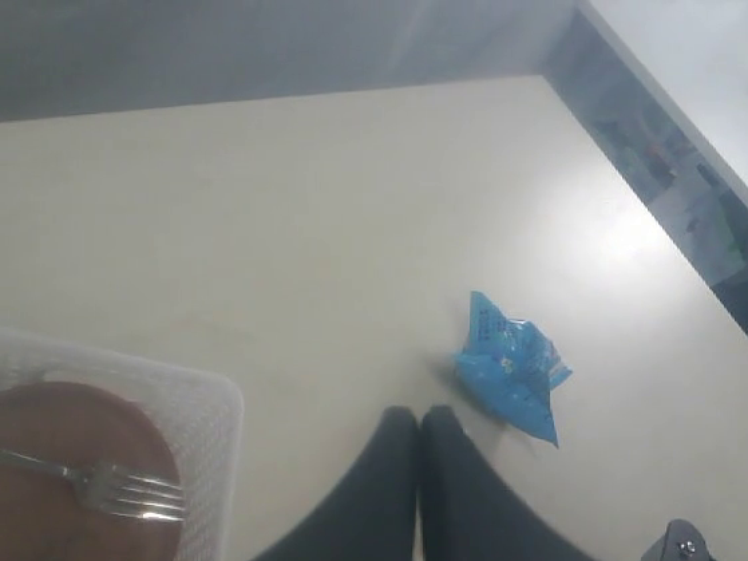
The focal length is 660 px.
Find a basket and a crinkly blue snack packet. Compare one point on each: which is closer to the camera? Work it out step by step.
Basket: at (201, 442), depth: about 39.2 cm
Crinkly blue snack packet: at (514, 364), depth: about 54.8 cm
Comparison: 39.2 < 54.8
Answer: basket
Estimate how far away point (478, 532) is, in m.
0.075
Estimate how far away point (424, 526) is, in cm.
10.3
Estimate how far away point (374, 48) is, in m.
1.096
